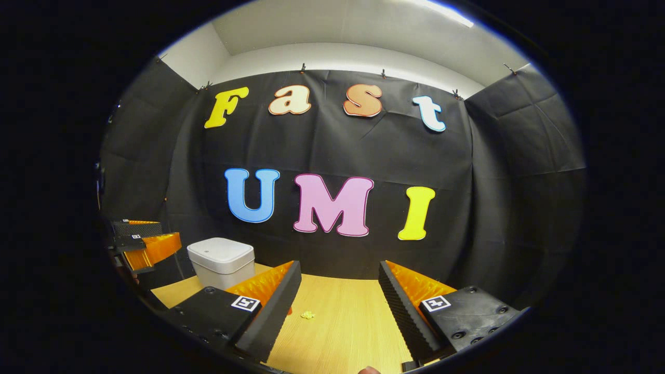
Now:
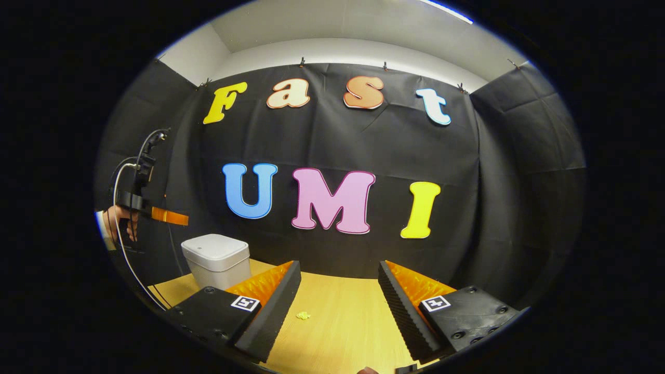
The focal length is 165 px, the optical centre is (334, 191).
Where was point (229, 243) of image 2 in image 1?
[235, 246]
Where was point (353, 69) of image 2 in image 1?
[352, 77]
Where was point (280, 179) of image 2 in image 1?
[282, 185]
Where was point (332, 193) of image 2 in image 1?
[333, 198]
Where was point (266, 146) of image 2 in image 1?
[268, 152]
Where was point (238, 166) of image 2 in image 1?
[240, 171]
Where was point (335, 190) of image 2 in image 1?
[335, 195]
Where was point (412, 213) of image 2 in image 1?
[409, 216]
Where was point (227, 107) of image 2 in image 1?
[229, 112]
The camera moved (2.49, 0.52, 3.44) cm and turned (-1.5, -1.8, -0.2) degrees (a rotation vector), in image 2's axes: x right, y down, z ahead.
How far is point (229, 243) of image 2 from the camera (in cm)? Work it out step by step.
Same point in image 1: (235, 246)
Lens distortion: too large to triangulate
Depth ≈ 47.7 cm
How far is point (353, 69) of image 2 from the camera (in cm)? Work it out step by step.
Same point in image 1: (352, 77)
Lens distortion: too large to triangulate
Depth ≈ 67.1 cm
